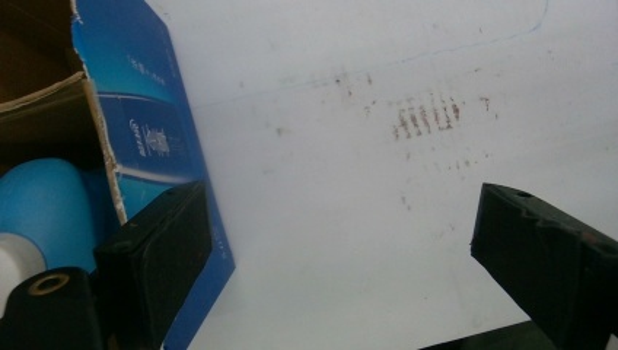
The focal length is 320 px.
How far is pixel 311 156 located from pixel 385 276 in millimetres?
146

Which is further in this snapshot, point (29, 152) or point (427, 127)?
point (427, 127)

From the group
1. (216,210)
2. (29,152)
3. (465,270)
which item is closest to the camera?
(29,152)

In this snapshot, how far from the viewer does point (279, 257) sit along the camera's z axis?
31.9 cm

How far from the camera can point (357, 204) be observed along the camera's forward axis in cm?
32.0

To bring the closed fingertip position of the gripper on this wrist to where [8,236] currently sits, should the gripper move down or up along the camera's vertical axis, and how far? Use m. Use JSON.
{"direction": "down", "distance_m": 0.018}

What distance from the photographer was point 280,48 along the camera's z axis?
305mm

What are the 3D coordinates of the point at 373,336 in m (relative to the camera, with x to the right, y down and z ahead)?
(0.068, 0.169, 0.332)

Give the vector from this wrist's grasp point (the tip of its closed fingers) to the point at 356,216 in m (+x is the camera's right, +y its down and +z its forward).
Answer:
(0.038, 0.034, 0.208)

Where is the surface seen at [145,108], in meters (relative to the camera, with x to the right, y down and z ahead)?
(-0.103, -0.042, 0.198)

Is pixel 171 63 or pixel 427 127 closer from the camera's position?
pixel 171 63

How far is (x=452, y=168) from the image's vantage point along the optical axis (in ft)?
1.062

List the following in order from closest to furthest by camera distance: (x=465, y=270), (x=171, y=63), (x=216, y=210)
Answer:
(x=171, y=63) → (x=216, y=210) → (x=465, y=270)

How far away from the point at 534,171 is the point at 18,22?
0.472 metres

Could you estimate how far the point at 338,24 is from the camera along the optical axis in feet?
1.007

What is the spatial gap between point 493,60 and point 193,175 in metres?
0.311

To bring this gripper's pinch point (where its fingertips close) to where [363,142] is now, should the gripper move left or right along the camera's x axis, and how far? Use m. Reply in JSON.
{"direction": "right", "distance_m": 0.045}

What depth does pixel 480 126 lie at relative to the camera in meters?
0.322

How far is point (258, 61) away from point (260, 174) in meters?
0.109

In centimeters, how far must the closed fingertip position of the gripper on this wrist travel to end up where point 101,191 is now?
13.4

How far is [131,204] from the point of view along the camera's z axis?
155mm

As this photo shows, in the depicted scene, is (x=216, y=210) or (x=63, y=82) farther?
(x=216, y=210)

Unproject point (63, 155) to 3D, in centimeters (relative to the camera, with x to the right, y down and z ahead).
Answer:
(-19.8, -1.6, 25.2)

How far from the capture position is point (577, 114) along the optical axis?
32.8 cm

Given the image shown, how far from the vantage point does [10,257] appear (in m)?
0.122

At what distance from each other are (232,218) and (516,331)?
0.443 metres

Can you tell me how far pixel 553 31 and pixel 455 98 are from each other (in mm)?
122
